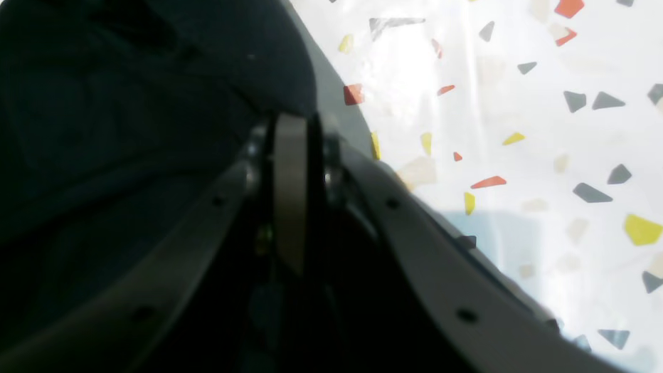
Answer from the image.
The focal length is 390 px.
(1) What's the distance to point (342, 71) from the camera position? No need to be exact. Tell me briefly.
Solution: Around 179 mm.
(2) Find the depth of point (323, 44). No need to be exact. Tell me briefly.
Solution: Its depth is about 178 mm.
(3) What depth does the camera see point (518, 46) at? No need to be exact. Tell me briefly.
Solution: It's 160 mm away.
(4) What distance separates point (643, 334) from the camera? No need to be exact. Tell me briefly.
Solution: I'd say 159 mm.
